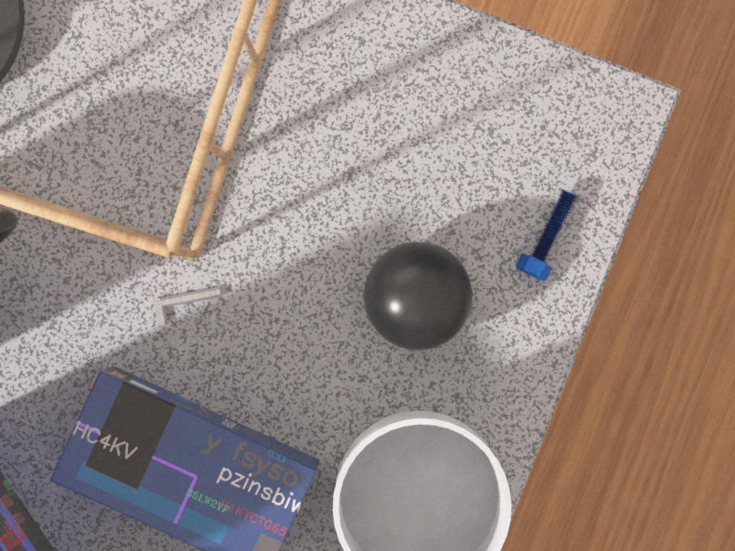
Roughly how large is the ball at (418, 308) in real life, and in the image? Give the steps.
True size ≈ 5.6 cm
Edge pixels: (418, 242), (418, 350)
Apparent size = 350 - 242 = 108 px
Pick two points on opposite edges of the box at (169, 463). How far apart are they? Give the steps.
True size ≈ 11.9 cm
Edge pixels: (77, 421), (293, 519)
Apparent size = √((293 - 77)² + (519 - 421)²) = 237 px
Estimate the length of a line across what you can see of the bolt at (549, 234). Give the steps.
True size ≈ 4.8 cm
Edge pixels: (530, 274), (570, 193)
Apparent size = √((570 - 530)² + (274 - 193)²) = 90 px
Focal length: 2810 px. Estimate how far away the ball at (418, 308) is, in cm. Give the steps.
Distance = focal length · true size / apparent size = 2810 · 5.6 / 108 = 145.7 cm
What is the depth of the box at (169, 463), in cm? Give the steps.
Distance = focal length · true size / apparent size = 2810 · 11.9 / 237 = 141.1 cm
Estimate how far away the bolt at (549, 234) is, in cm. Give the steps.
Distance = focal length · true size / apparent size = 2810 · 4.8 / 90 = 149.9 cm
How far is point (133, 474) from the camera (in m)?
1.41
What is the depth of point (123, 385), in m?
1.41
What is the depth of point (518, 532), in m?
2.34
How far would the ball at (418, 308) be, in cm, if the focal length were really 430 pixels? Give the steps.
Distance = focal length · true size / apparent size = 430 · 5.6 / 108 = 22.3 cm
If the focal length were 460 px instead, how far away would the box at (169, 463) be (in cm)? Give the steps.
Distance = focal length · true size / apparent size = 460 · 11.9 / 237 = 23.1 cm
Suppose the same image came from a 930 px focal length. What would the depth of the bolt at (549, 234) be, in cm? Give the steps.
Distance = focal length · true size / apparent size = 930 · 4.8 / 90 = 49.6 cm
